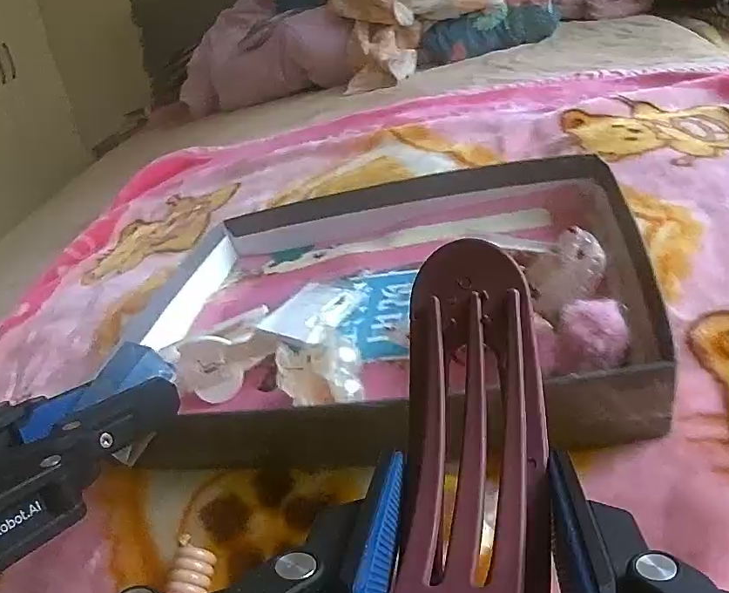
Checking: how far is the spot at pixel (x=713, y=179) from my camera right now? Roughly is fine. 0.34 m.
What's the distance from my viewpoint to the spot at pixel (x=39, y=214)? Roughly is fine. 1.31 m.
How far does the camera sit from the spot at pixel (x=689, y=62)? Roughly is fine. 0.71 m.
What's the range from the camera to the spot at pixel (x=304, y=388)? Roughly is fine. 0.24 m.
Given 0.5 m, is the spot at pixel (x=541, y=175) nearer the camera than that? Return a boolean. True
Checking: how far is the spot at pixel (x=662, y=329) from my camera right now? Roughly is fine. 0.18 m.
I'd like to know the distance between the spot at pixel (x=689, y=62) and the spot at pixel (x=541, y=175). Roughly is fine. 0.62 m.
